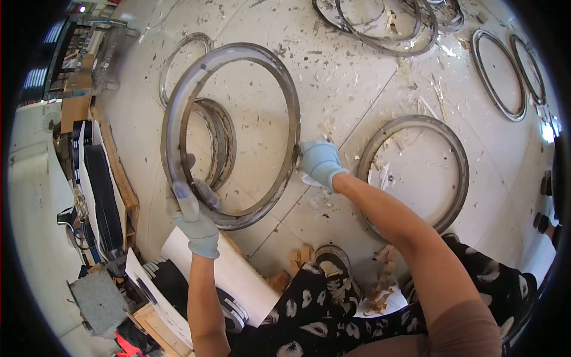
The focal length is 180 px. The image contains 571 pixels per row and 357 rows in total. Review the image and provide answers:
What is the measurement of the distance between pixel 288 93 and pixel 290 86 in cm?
1.9

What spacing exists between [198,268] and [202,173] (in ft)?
1.489

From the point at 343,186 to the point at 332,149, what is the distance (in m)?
0.107

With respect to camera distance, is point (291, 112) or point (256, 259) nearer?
point (291, 112)

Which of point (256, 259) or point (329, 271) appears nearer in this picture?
point (329, 271)

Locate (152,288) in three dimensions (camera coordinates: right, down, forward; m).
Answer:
(-0.529, 0.429, 0.466)

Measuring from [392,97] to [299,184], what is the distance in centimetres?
35.1

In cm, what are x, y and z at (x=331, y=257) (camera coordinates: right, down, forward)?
(12.1, 21.9, 46.6)

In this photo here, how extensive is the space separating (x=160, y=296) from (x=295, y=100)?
803 mm

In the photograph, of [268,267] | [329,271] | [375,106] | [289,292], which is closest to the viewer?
[289,292]

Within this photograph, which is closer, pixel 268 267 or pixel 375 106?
pixel 375 106

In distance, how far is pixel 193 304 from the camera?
23.4 cm

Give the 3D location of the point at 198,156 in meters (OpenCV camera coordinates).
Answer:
(-0.330, -0.081, 0.618)

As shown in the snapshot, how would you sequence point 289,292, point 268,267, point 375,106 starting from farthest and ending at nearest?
point 268,267, point 375,106, point 289,292

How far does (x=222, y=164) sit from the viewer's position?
21.91 inches

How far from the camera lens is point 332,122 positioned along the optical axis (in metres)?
0.448

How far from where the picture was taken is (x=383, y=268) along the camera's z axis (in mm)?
461

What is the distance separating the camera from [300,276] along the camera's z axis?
0.346 m

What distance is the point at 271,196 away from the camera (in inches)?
16.29

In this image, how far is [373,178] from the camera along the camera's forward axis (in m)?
0.435

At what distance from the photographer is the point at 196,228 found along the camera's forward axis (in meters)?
0.220

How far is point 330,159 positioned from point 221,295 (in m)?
0.602

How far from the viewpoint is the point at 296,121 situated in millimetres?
456
